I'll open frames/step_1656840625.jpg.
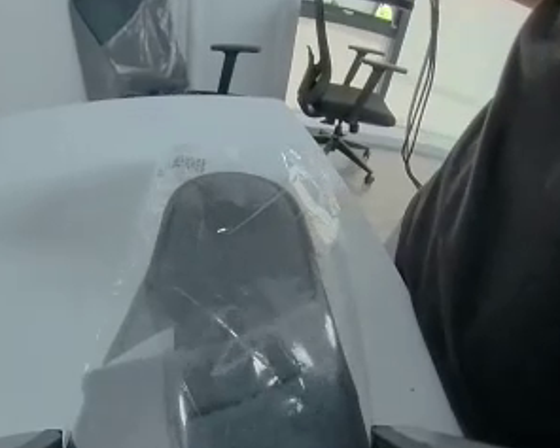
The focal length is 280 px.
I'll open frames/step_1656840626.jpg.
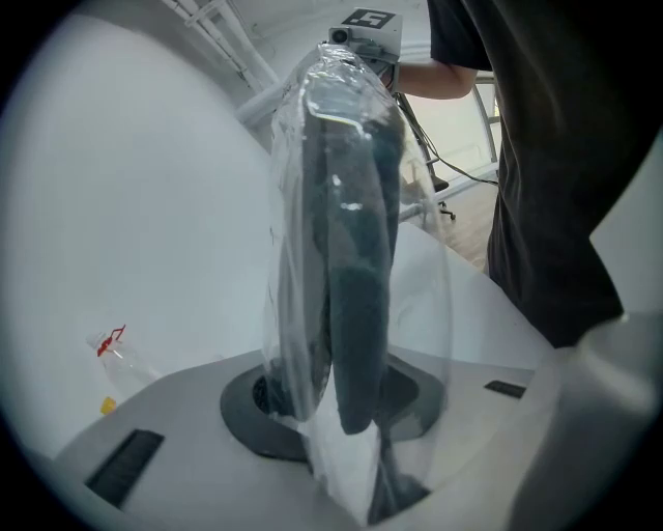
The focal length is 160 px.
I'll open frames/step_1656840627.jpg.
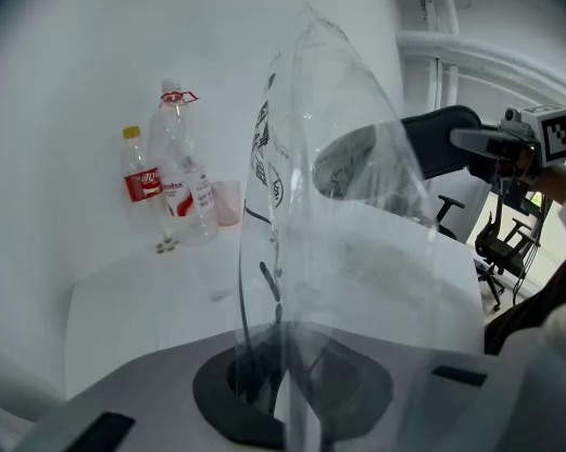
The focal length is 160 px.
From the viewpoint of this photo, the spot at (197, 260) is 28.6 cm away.
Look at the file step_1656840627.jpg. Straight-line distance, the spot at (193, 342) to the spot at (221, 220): 27.8 cm.
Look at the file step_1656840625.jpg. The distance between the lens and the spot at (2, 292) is 12.8 cm.
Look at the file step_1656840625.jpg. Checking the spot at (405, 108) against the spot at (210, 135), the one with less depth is the spot at (210, 135).
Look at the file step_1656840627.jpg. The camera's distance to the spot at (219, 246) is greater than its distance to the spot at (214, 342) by 16.9 cm.
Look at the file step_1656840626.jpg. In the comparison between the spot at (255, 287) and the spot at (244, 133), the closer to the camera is the spot at (255, 287).
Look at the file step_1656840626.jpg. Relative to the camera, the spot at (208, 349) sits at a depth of 27.4 cm.
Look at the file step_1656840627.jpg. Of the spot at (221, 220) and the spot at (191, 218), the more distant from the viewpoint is the spot at (221, 220).
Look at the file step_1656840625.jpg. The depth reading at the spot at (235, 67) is 183.6 cm.
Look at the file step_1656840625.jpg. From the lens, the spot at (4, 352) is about 10.0 cm away.
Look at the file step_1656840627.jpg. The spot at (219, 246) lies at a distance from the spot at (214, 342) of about 20.0 cm.
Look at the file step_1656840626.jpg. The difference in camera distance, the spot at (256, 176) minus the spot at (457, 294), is 78.7 cm.
